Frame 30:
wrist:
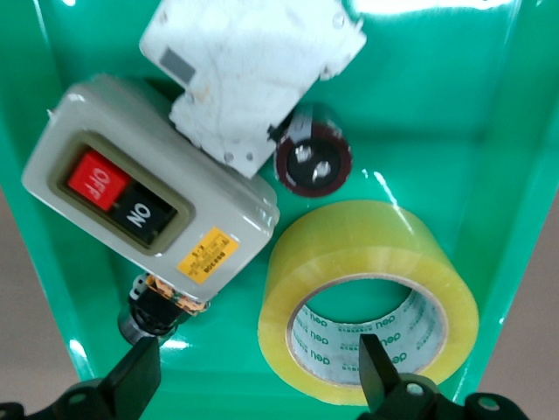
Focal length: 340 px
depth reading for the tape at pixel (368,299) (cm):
22
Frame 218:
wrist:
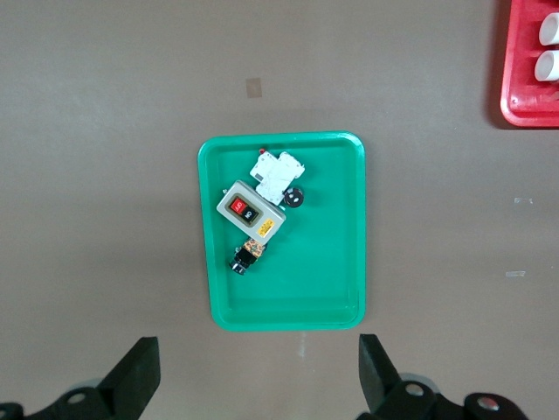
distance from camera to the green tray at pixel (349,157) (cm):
54
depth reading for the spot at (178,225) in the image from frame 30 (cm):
14
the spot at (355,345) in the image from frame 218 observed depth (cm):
62
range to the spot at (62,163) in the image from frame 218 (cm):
58
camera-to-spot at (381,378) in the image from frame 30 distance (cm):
11
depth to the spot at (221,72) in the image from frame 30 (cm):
13
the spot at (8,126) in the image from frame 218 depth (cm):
57
